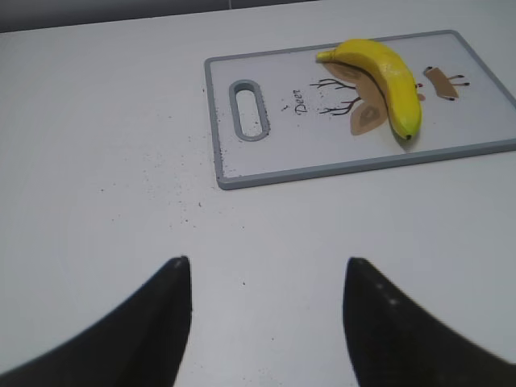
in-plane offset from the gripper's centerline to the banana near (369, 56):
Right by 13 centimetres, up by 5 centimetres.
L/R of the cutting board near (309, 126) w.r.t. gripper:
Right.
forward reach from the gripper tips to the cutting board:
36 centimetres.
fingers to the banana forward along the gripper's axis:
41 centimetres.
